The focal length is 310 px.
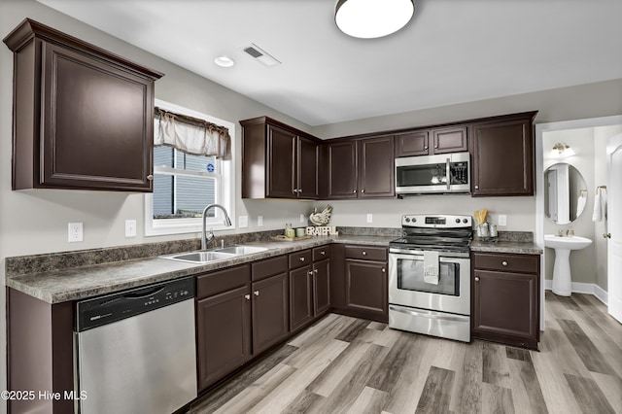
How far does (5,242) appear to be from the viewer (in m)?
1.71

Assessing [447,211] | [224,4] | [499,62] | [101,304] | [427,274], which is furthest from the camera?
[447,211]

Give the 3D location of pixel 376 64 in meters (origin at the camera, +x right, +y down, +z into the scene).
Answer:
(0.57, -1.24, 2.69)

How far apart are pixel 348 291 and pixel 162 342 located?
2.31 m

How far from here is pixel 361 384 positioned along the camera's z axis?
231 centimetres

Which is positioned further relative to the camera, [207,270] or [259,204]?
[259,204]

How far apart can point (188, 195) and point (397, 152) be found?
246 cm

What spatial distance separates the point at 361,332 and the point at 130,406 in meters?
2.21

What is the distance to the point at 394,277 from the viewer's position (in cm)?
336

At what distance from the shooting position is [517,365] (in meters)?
2.55

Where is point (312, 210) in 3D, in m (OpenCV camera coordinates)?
(0.02, 0.05, 4.62)

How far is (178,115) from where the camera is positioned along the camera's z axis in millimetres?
2652

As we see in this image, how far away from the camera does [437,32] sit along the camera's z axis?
7.23ft

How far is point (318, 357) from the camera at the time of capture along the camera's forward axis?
272 centimetres

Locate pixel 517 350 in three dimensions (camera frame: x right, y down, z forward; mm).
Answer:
(1892, 1313, 2828)

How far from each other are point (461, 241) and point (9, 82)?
3878 mm

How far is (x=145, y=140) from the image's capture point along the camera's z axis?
2.08m

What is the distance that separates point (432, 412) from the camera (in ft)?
6.52

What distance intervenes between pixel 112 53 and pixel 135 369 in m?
1.82

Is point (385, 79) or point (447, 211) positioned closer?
point (385, 79)

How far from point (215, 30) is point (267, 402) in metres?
2.59

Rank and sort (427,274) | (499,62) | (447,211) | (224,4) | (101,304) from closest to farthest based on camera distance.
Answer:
1. (101,304)
2. (224,4)
3. (499,62)
4. (427,274)
5. (447,211)

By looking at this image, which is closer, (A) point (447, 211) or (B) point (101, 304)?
(B) point (101, 304)
